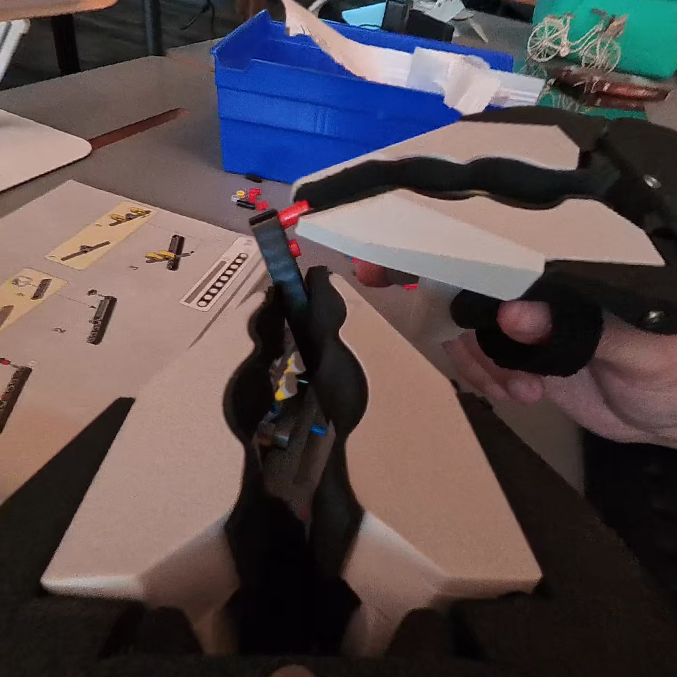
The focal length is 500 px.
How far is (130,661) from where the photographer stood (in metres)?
0.050

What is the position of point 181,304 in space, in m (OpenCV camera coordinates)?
(-0.104, -0.020, 0.315)

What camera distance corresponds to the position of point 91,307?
0.297 metres

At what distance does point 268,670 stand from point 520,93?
0.463m

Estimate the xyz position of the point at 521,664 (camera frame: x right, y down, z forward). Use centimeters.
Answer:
(2.0, 3.7, 5.7)

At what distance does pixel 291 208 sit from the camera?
13.3 cm

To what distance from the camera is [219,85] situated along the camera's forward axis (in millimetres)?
415

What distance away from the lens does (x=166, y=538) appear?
67 mm

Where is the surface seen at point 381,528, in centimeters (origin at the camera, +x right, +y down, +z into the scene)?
(0.5, 2.7, 7.0)

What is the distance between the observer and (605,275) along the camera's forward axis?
136 millimetres

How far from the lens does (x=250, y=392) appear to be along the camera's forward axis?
9.9 centimetres

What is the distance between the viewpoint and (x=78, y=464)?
77 millimetres

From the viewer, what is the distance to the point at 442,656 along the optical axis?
57 mm
